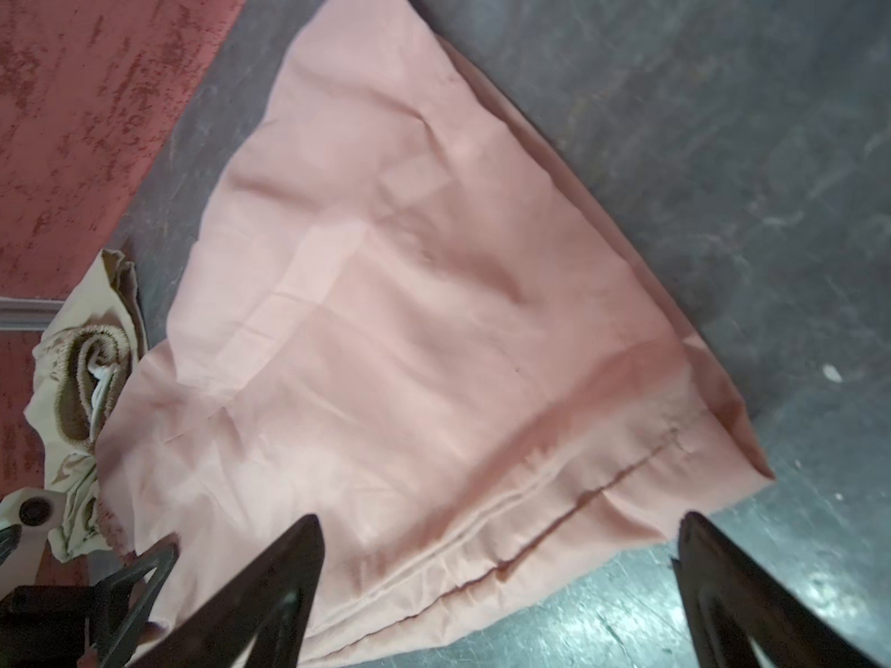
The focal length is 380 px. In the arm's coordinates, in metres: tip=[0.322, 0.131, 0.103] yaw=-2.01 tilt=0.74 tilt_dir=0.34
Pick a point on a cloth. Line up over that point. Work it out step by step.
Cloth: at (429, 367)
Going straight down, the gripper lands at: (591, 456)
Gap right in the picture: about -0.092 m
Gap up in the picture: about 0.033 m
Picture right, in the arm's axes = (cos(yaw), sin(yaw)) = (cos(-2.01), sin(-2.01)) = (-0.425, -0.905)
Picture up, in the arm's axes = (-sin(yaw), cos(yaw)) = (0.905, -0.425)
Move = gap right * picture right + gap up * picture up = -0.092 * (-0.425, -0.905) + 0.033 * (0.905, -0.425) = (0.069, 0.069) m
Goal = tip + move = (0.322, 0.131) + (0.069, 0.069) = (0.391, 0.200) m
Distance to move = sqrt(0.069^2 + 0.069^2) = 0.098 m
Already lined up (within 0.02 m)? 0.098 >= 0.02, so no
